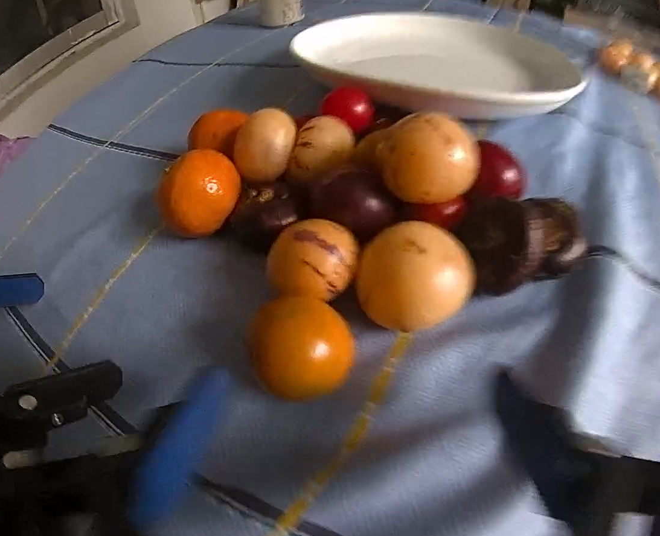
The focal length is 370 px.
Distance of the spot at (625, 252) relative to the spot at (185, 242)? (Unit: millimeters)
248 millimeters
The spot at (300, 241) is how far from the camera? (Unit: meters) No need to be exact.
0.14 meters
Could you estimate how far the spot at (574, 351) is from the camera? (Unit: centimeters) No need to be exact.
13 centimeters
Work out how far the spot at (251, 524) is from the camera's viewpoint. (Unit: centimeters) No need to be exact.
10 centimeters
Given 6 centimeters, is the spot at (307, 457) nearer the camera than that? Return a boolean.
False
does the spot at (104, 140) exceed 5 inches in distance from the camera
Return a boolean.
True
